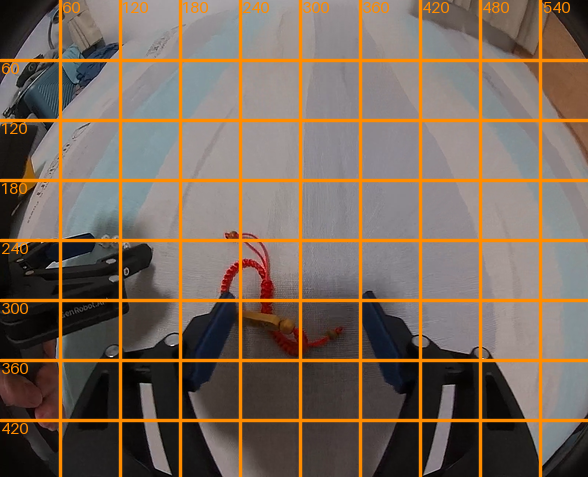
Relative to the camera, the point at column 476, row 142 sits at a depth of 20.2 centimetres.
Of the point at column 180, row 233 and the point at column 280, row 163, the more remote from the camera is the point at column 280, row 163.
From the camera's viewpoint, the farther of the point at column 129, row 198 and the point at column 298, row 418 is the point at column 129, row 198.
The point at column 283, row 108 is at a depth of 22.1 centimetres.
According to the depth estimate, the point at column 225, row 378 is 11.4 centimetres from the camera.
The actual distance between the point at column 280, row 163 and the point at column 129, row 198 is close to 15.3 centimetres.
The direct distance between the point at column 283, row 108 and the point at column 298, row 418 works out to 27.9 centimetres.
